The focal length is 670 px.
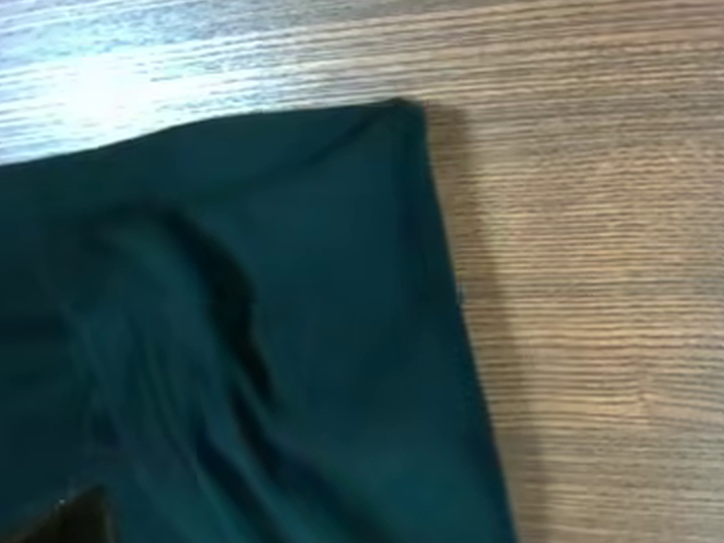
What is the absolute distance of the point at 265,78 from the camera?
0.250 m

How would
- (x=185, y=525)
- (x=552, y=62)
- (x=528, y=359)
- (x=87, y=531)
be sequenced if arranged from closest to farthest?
(x=87, y=531)
(x=552, y=62)
(x=528, y=359)
(x=185, y=525)

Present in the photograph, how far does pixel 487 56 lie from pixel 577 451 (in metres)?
0.145

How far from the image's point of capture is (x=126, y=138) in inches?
10.78

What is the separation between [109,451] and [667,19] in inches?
10.62

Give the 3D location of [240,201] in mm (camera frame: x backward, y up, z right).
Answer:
(-255, 26, -43)

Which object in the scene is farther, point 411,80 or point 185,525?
point 185,525

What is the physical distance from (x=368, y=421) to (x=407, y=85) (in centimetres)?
12.3

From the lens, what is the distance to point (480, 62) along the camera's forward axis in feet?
0.733

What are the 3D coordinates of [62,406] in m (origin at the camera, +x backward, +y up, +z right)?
(-0.296, -0.057, -0.123)

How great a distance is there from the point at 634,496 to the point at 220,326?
167 mm

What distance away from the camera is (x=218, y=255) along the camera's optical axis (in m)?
0.260

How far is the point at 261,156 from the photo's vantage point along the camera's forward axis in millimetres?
251

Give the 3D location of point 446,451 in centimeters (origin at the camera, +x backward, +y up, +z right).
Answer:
(-24.3, -6.7, 3.2)

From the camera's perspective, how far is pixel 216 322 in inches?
10.24

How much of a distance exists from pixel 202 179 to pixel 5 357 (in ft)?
0.393

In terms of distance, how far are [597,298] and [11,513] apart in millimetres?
273

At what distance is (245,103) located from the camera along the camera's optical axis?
25.5 cm

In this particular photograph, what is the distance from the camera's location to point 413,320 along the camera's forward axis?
240 mm

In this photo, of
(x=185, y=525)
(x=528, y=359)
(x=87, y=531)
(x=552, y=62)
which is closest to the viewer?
(x=87, y=531)

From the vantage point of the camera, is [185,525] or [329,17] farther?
[185,525]

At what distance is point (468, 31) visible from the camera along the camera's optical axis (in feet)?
0.732

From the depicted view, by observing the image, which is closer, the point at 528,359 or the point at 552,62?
the point at 552,62
